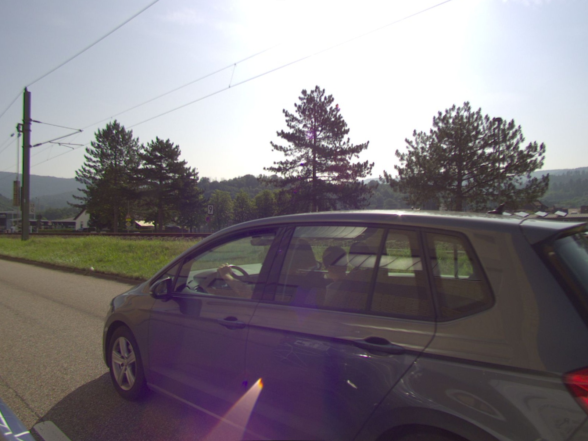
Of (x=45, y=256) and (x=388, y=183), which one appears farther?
(x=388, y=183)

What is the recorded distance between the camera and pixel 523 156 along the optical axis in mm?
21508

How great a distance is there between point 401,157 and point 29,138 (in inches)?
935

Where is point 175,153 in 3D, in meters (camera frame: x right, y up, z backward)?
(-14.61, 8.04, -44.62)

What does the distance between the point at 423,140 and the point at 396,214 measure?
22.9m

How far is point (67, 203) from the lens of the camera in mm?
50940

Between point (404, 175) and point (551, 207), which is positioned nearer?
point (551, 207)

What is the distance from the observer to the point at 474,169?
25.4m

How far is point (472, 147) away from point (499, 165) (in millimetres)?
2632

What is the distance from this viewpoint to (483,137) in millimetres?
22744

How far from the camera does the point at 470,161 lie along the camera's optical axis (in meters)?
20.7

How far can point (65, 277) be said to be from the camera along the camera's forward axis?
10.7m

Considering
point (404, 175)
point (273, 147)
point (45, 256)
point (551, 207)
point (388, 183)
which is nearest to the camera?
point (551, 207)

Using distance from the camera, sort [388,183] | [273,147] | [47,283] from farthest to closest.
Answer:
1. [273,147]
2. [388,183]
3. [47,283]

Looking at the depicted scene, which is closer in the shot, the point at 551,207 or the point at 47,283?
the point at 551,207

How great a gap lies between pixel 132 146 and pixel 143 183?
1210 centimetres

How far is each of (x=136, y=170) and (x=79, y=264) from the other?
35376mm

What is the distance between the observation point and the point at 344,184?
28000mm

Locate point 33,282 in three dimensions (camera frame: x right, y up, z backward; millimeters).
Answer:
(-7025, -1631, -9707)

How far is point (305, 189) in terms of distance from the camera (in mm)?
29125

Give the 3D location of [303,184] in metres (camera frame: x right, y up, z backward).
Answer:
(0.86, 3.16, -32.87)

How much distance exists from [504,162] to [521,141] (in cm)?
154

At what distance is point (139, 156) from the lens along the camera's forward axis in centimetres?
4493
